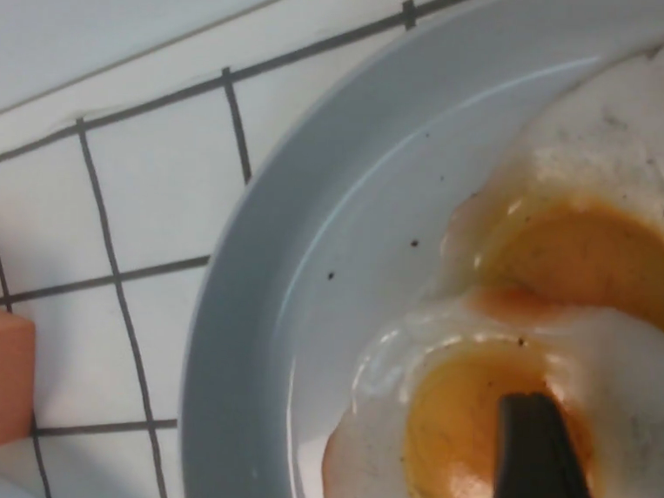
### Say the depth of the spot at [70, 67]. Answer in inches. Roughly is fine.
8

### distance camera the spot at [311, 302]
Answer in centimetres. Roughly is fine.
18

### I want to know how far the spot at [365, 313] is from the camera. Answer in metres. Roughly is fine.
0.17

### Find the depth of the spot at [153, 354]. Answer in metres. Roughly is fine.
0.21

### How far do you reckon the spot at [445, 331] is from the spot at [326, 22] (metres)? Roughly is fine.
0.08

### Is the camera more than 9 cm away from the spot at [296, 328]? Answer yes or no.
yes

